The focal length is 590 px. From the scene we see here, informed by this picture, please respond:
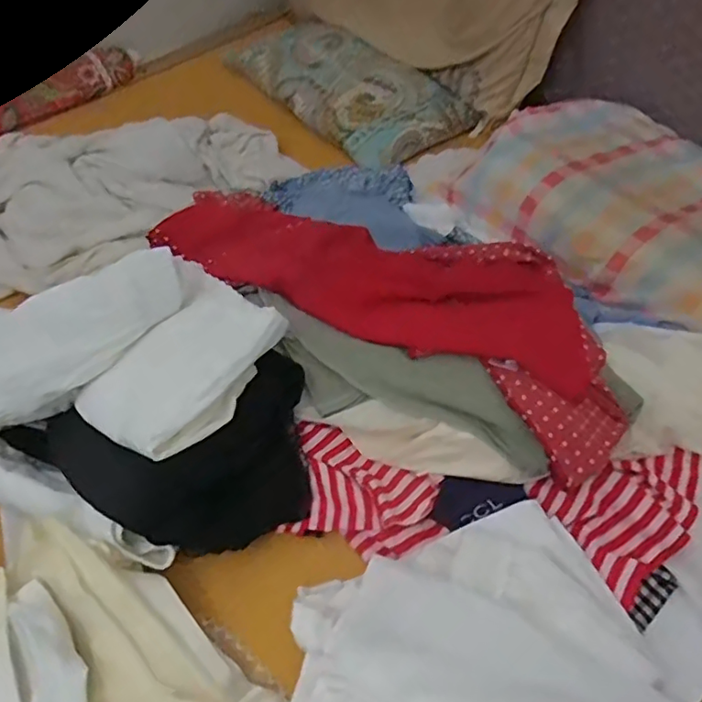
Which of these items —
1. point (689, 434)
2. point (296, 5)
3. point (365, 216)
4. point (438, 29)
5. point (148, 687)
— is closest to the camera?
point (148, 687)

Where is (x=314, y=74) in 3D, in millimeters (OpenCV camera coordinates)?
(-67, -512, 1087)

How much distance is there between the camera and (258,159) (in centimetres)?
96.1

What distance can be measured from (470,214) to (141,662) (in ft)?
2.24

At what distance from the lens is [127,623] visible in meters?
0.51

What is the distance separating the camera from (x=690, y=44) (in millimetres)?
773

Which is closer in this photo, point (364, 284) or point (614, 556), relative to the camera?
point (614, 556)

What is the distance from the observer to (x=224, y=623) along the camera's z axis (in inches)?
22.36

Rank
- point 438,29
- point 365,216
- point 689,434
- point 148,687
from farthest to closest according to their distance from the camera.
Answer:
point 438,29 → point 365,216 → point 689,434 → point 148,687

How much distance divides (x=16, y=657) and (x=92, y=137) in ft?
2.35

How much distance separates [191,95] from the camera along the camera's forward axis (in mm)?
1113

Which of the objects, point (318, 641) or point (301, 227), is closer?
point (318, 641)

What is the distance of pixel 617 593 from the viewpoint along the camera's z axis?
0.53 m

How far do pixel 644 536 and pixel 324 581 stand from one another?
1.011 feet

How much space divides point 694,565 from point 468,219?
519mm

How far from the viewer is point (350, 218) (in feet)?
2.65

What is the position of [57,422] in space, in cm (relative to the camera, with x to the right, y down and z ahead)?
(-30.7, 7.5, 61.2)

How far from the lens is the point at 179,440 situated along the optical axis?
52.9 cm

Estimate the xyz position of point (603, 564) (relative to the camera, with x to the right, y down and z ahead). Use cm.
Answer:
(23.3, 19.7, 54.1)

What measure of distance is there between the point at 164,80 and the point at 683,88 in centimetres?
88.4

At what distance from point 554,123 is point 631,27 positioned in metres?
0.17

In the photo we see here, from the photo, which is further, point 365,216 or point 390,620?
point 365,216

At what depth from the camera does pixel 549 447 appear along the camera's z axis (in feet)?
1.80
